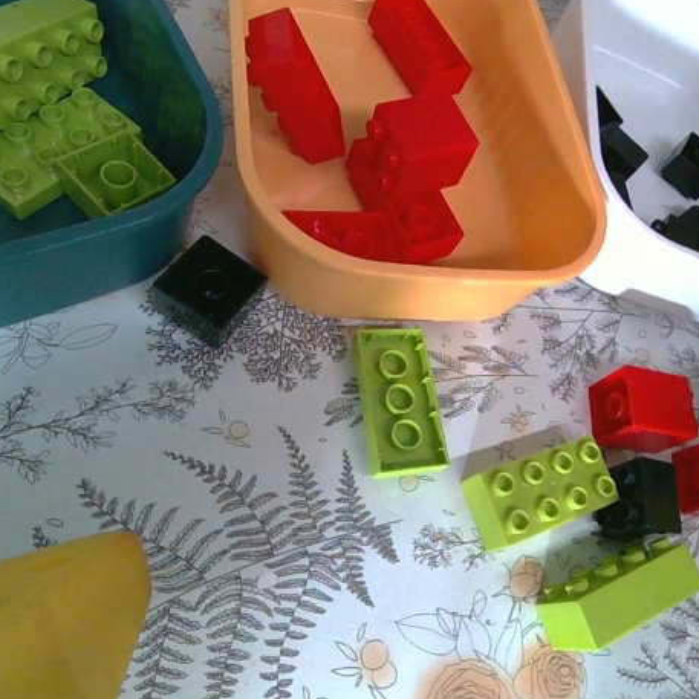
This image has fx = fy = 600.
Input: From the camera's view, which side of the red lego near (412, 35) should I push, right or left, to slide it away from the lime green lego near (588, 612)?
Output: Right.
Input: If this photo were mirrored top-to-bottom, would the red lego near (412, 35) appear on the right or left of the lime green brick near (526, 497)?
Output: Left.
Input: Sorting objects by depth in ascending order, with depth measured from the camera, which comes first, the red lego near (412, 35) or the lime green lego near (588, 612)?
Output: The lime green lego.
